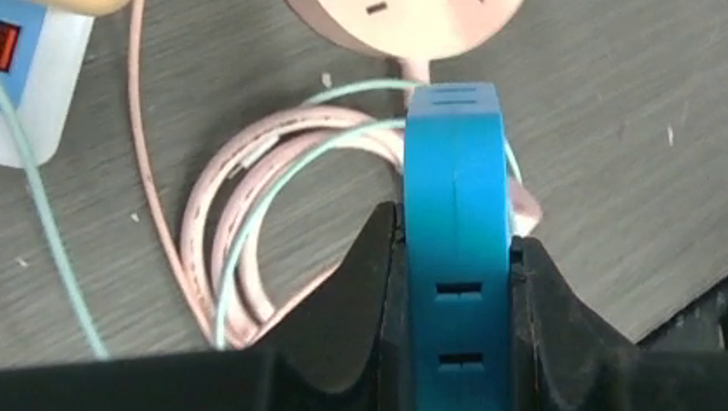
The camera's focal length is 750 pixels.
Order the spot at pixel (x=71, y=148) and the spot at pixel (x=389, y=323) by distance to the camera: which is closest?
a. the spot at pixel (x=389, y=323)
b. the spot at pixel (x=71, y=148)
Answer:
a. the spot at pixel (x=389, y=323)
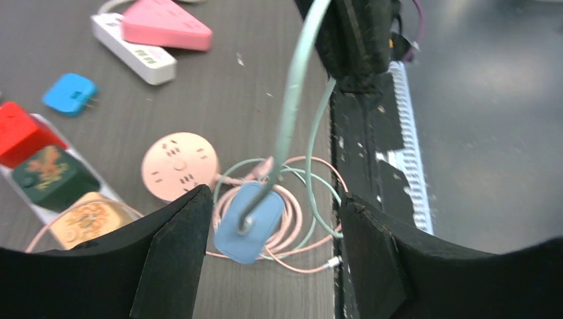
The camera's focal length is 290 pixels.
Order the spot at pixel (x=253, y=245) and the spot at pixel (x=479, y=243) by distance to the camera: which is closest?
a. the spot at pixel (x=253, y=245)
b. the spot at pixel (x=479, y=243)
Answer:
a. the spot at pixel (x=253, y=245)
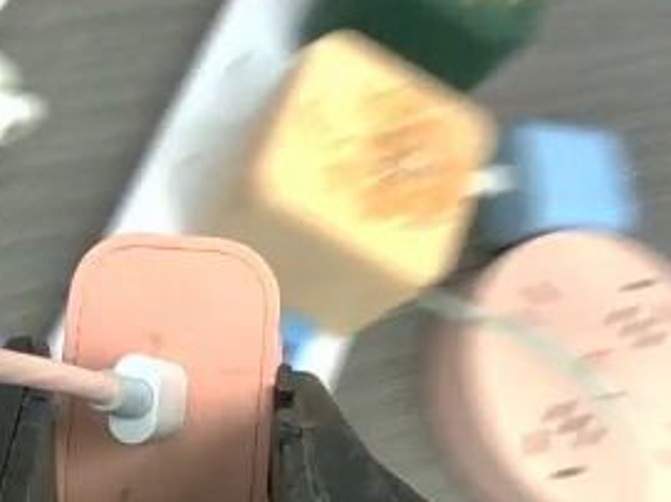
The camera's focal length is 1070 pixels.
Order the spot at pixel (x=610, y=387) and the spot at pixel (x=367, y=310) by distance to the camera: which is closest?
a. the spot at pixel (x=610, y=387)
b. the spot at pixel (x=367, y=310)
Answer:
b. the spot at pixel (x=367, y=310)
